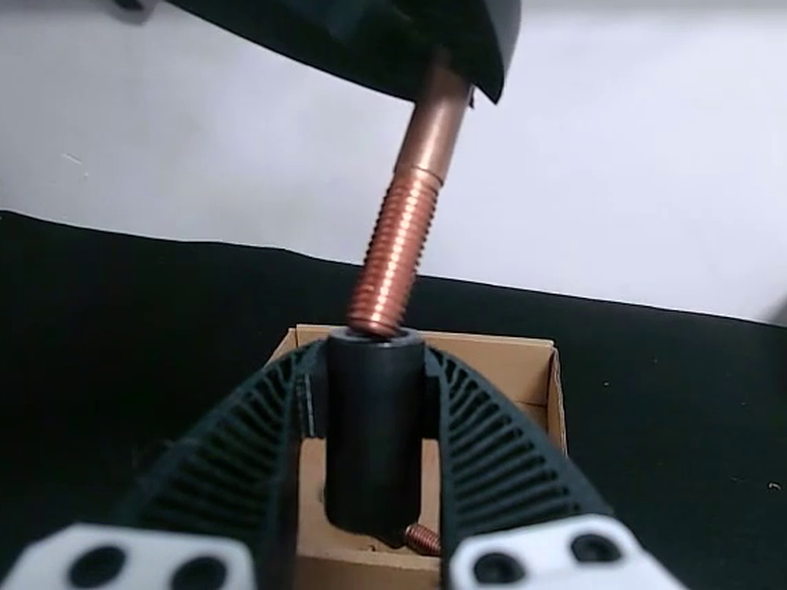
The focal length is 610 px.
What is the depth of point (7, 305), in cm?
50.7
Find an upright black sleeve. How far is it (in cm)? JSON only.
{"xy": [370, 441], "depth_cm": 12.2}
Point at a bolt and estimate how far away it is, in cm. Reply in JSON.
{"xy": [402, 236], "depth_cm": 12.8}
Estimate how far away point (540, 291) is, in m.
0.504
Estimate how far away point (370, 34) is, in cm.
12.6
